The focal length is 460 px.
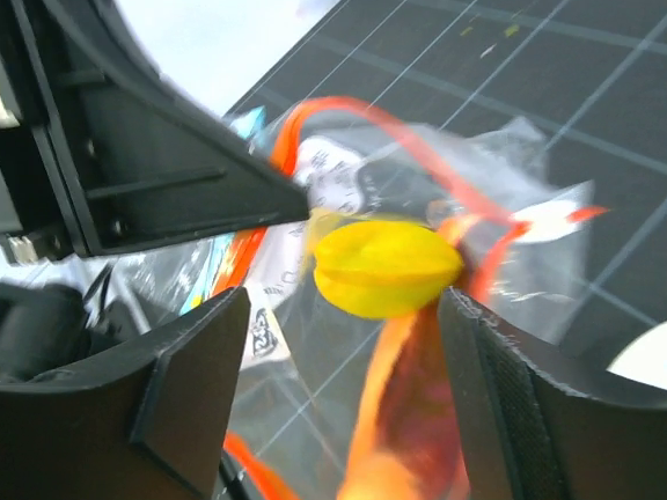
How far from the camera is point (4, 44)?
0.14m

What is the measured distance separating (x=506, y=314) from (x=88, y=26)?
29.5cm

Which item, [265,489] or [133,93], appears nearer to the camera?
[133,93]

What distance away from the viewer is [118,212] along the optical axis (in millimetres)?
172

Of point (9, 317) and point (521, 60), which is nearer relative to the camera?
point (9, 317)

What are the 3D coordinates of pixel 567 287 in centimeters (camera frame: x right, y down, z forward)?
(16.5, 2.7, 31.2)

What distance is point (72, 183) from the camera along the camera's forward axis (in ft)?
0.51

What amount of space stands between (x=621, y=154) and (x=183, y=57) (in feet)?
1.83

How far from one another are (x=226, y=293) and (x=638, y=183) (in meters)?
0.32

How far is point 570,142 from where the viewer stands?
0.37m

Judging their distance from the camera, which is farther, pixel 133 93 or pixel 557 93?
pixel 557 93

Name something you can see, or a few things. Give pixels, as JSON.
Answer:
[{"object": "lemon", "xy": [382, 269]}]

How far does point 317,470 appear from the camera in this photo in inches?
13.12

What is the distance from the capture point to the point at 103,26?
0.16 meters

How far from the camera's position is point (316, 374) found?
373 millimetres

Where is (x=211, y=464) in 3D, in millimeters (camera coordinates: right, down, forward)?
(-30, 53, 113)

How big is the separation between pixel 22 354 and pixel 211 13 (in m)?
0.49

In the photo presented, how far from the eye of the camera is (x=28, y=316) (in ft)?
1.22
